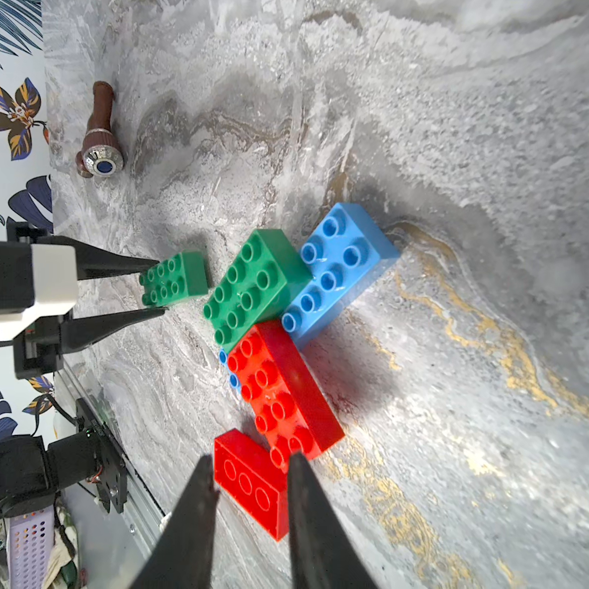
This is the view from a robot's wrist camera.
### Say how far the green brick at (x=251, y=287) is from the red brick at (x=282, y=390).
Measured in 3D, the distance from the green brick at (x=251, y=287) to the red brick at (x=282, y=390) is 1.9 inches.

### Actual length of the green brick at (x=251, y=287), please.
Lengthwise, the green brick at (x=251, y=287) comes in at around 2.6 inches.

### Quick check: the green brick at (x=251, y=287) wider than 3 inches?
Nope.

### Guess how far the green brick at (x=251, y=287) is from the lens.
The z-distance from the camera to the green brick at (x=251, y=287) is 6.6 inches.

